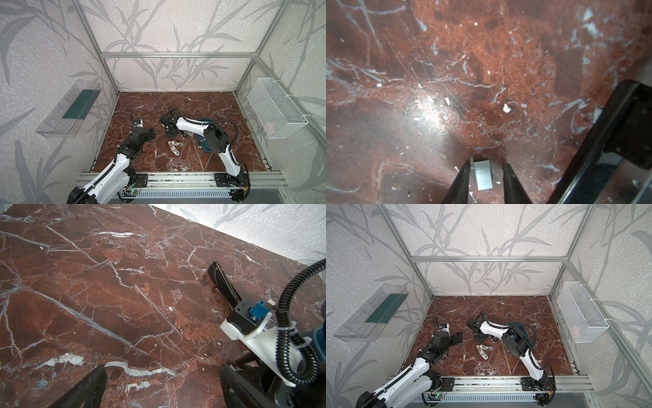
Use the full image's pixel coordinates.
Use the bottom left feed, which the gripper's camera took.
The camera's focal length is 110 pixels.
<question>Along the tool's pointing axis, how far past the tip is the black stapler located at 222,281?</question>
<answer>About 22.5 cm.</answer>
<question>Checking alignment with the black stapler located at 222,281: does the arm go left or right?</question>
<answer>I'd say right.</answer>
